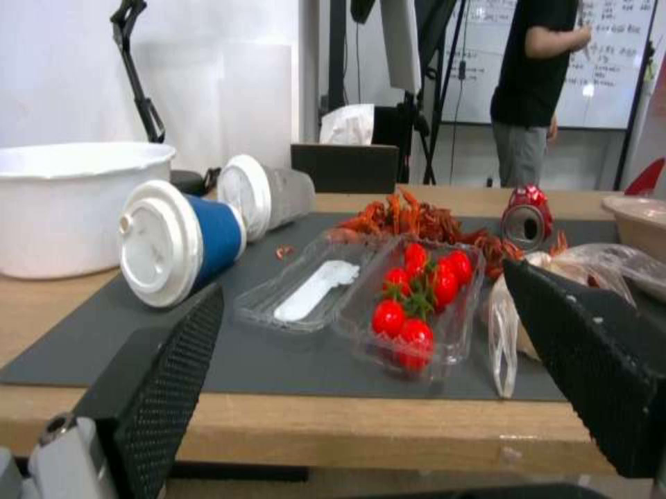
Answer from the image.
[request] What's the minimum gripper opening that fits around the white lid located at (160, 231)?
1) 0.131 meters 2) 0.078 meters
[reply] 2) 0.078 meters
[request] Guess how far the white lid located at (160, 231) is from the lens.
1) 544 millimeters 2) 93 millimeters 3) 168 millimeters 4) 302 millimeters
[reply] 4) 302 millimeters
